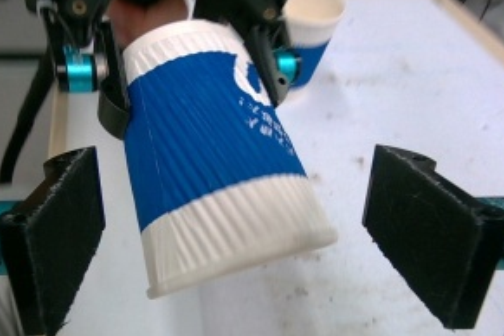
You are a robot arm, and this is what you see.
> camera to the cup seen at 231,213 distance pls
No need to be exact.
It's 12cm away.
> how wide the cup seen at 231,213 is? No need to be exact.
Probably around 6cm.
